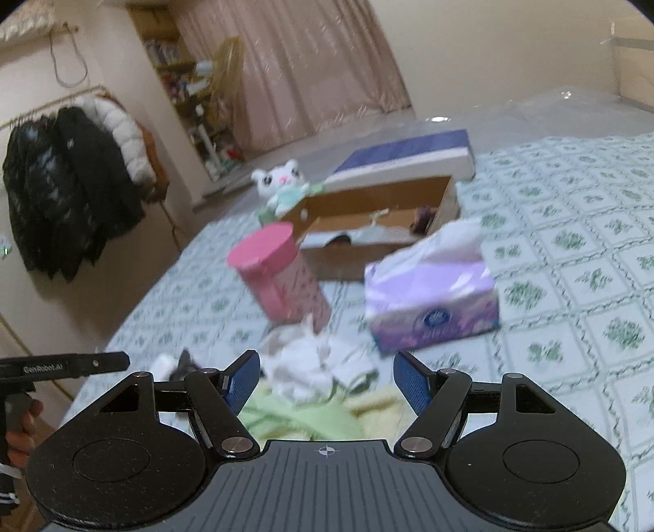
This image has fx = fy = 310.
<question>Determine whether the purple tissue pack is narrower than 70mm.</question>
<answer>no</answer>
<question>Please determine how far apart the cardboard box at (439, 154) and the purple tissue pack at (432, 303) are. In mm, please. Number only.</question>
<answer>467</answer>
<question>How far does the purple tissue pack lie from the point of view of this shot, in mm? Number only.</question>
<answer>278</answer>
